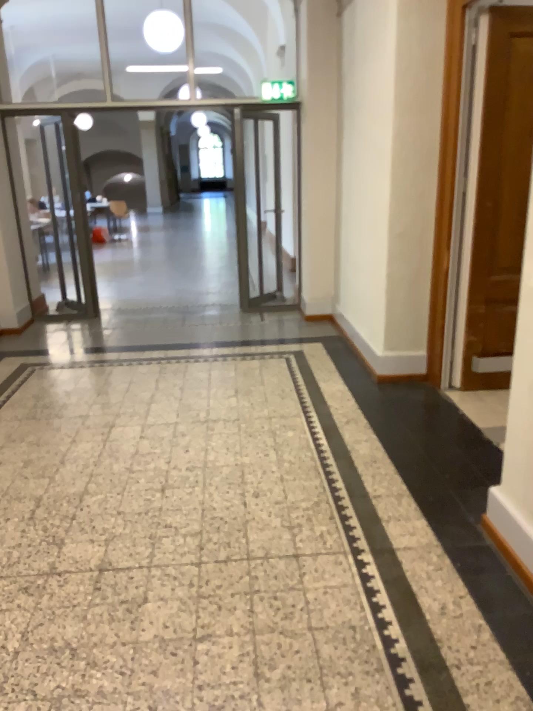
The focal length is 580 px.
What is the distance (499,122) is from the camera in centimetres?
358

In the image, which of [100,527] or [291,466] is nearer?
[100,527]

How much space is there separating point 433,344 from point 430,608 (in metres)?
2.29

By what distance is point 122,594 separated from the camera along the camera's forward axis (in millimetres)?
2221

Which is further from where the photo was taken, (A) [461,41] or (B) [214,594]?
(A) [461,41]

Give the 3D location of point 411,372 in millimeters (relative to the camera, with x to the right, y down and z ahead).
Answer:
(1063, 179, 4262)

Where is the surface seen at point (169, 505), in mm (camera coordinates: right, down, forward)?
(-461, 758, 2803)

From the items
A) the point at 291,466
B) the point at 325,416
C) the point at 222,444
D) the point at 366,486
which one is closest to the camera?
the point at 366,486

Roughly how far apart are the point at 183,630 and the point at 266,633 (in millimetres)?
292

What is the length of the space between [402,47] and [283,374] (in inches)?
93.1

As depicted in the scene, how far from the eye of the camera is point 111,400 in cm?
411

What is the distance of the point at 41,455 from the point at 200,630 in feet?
5.58

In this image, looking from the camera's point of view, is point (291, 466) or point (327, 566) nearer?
point (327, 566)

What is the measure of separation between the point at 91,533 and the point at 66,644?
65 cm

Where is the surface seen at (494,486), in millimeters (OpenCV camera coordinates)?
(1061, 641, 2705)

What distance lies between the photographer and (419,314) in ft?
13.6

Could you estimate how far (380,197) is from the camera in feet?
13.3

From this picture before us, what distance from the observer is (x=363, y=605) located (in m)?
2.13

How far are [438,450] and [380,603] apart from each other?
1.29 metres

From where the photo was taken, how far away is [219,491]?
2910 millimetres

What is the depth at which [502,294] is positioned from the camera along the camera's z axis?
12.9 ft

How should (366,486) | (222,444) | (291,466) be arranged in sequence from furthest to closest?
1. (222,444)
2. (291,466)
3. (366,486)

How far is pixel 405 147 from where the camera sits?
151 inches
